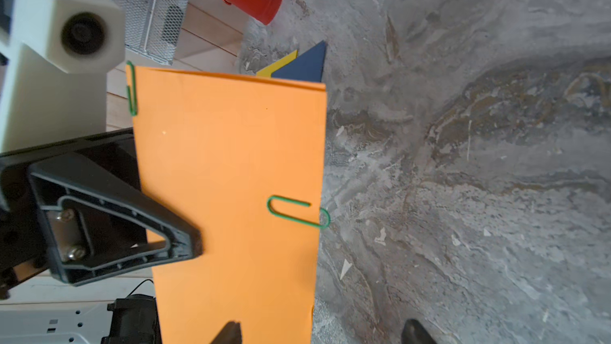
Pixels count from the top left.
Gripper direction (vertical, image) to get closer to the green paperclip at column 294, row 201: up.
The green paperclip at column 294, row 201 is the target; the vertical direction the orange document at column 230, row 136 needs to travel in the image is down.
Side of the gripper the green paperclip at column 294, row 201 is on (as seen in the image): left
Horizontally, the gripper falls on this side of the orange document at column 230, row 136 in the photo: right
